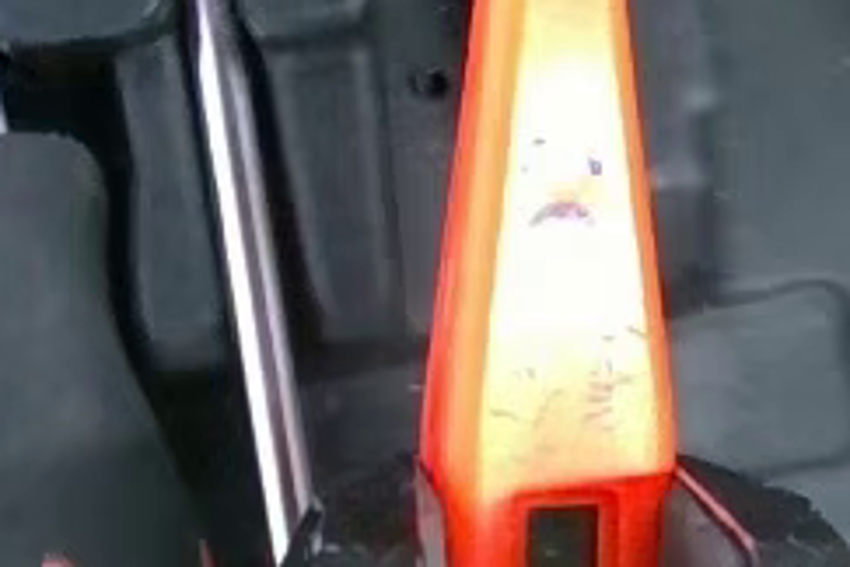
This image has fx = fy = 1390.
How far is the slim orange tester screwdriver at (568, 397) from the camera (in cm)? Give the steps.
True span ≈ 1.6 cm
Edge pixels: (426, 404), (670, 393)
Span in the image = √((670 − 426)² + (404 − 393)²) = 244 px
Depth = focal length × true span / span in the image = 1390 × 1.6 / 244 = 9.1 cm
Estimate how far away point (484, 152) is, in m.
0.087
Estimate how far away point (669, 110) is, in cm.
12.6
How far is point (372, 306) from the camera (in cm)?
12.9
